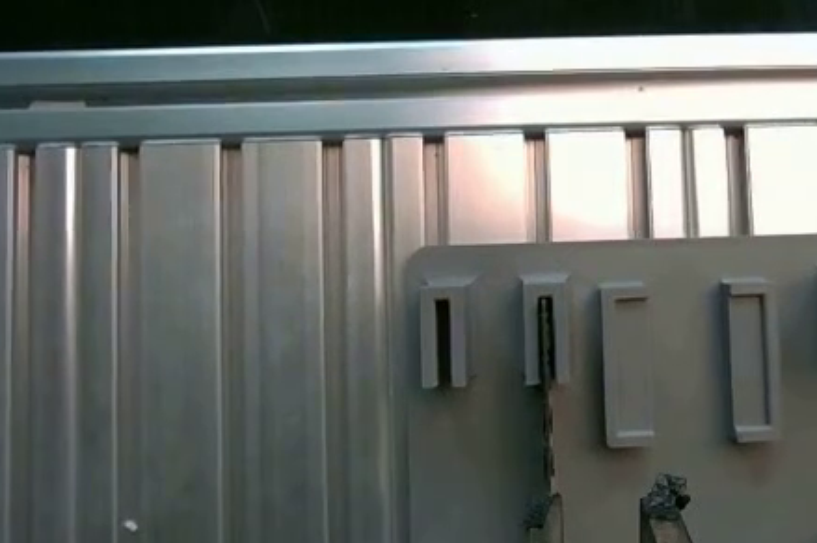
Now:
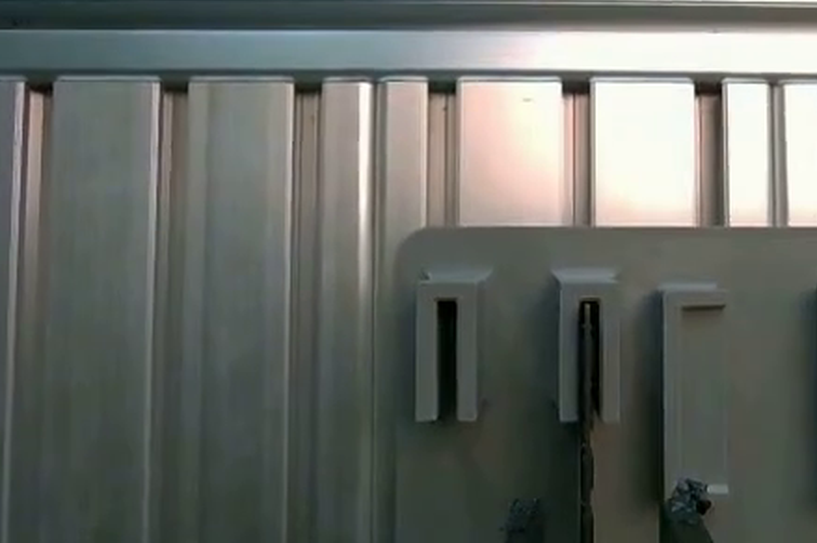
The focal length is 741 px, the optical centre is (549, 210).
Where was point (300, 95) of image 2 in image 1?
[326, 149]
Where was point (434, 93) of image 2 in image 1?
[428, 144]
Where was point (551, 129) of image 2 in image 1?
[517, 169]
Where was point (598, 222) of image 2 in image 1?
[554, 238]
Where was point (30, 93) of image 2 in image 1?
[122, 155]
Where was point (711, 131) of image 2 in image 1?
[639, 165]
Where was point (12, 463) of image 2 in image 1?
[118, 433]
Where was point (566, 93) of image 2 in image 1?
[527, 140]
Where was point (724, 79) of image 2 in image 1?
[647, 126]
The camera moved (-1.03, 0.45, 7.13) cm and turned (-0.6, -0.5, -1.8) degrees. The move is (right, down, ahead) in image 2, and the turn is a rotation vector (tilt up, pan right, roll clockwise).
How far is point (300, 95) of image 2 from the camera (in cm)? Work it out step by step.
Same point in image 1: (326, 149)
Lens distortion: small
Without the rotation = (326, 149) rotated by (0.6, 0.5, 1.8) degrees = (335, 134)
Disparity in y = 134 - 95 = 39 px
Pixels from centre = 134 - 210 = -76 px
Depth = (focal length * move down - pixels from centre * move ahead) / disparity = (741 * 0.45 - (-76) * 7.13) / 39 = (333.45 - (-541.88)) / 39 = 875.33 / 39 = 22.4 cm
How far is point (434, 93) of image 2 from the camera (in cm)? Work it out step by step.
Same point in image 1: (428, 144)
Lens distortion: small
Without the rotation = (428, 144) rotated by (0.6, 0.5, 1.8) degrees = (437, 133)
Disparity in y = 133 - 93 = 40 px
Pixels from centre = 133 - 210 = -77 px
Depth = (focal length * move down - pixels from centre * move ahead) / disparity = (741 * 0.45 - (-77) * 7.13) / 40 = (333.45 - (-549.01)) / 40 = 882.46 / 40 = 22.1 cm
